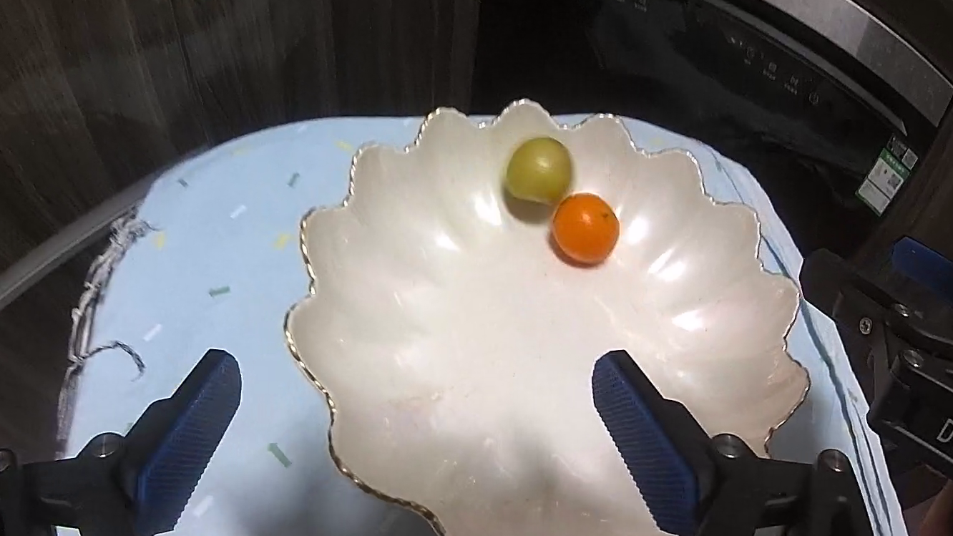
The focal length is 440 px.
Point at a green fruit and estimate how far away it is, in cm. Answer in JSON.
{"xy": [538, 174], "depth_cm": 26.6}
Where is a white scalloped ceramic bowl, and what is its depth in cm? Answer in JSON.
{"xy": [451, 345], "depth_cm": 24.4}
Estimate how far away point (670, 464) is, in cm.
6.4
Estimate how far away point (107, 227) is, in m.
0.398
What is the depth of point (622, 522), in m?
0.154
